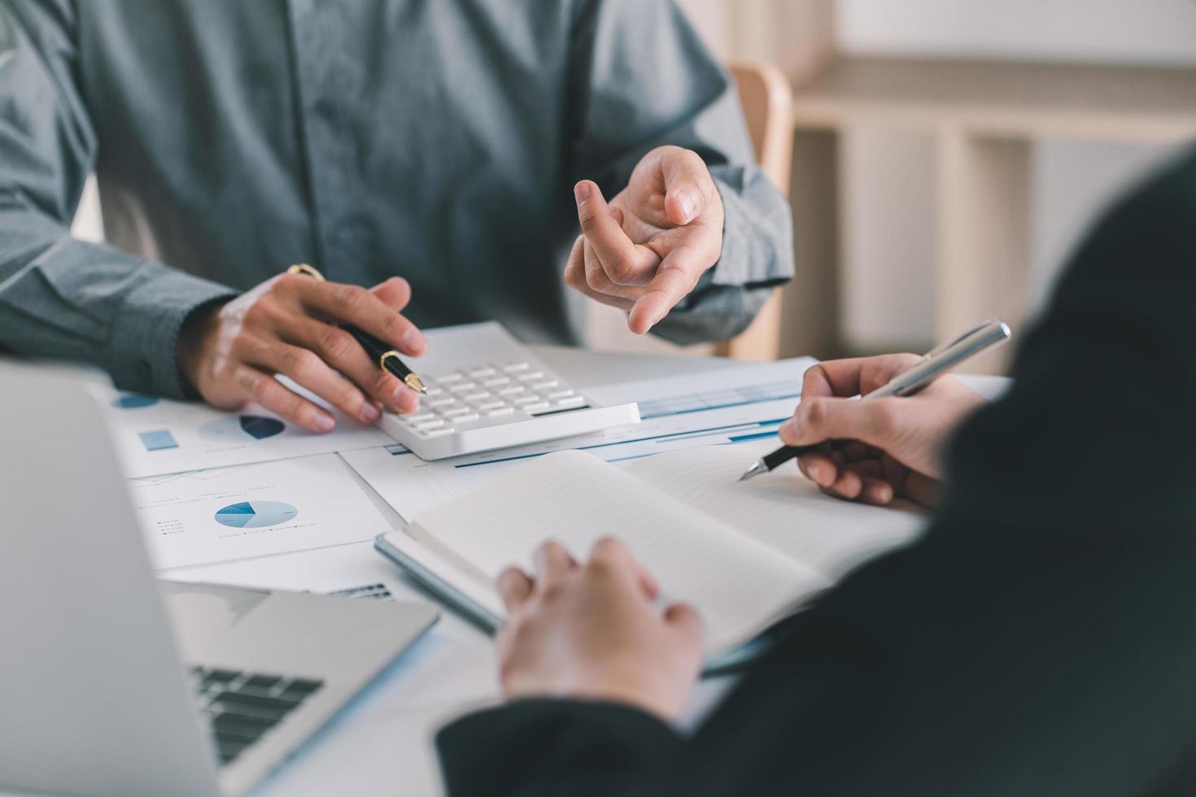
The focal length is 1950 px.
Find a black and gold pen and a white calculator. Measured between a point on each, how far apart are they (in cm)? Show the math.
Black and gold pen: at (371, 341), depth ≈ 109.8 cm
White calculator: at (493, 397), depth ≈ 108.7 cm
Gap across the image ≈ 7.6 cm
Depth gap = 109.8 - 108.7 = 1.1 cm
Total distance = √(gap across the image² + depth gap²) = √(7.6² + 1.1²) = 7.7 cm
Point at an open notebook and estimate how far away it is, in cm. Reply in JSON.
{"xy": [659, 527], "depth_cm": 87.4}
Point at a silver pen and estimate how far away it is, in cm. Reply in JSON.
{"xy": [905, 381], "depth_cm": 93.7}
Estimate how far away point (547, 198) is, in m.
1.449
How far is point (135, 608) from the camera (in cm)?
70.0
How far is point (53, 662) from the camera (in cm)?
72.7
